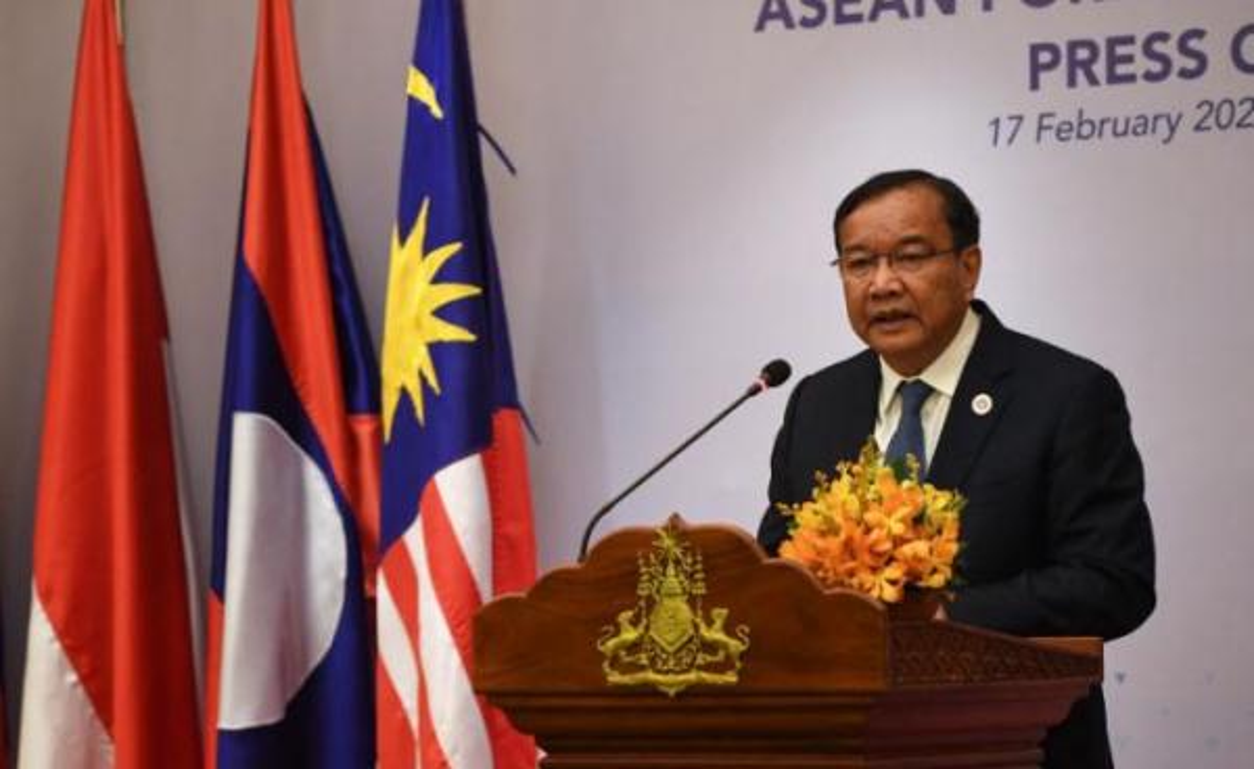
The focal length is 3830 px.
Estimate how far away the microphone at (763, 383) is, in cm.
557.2
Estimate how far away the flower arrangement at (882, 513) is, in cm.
436.9
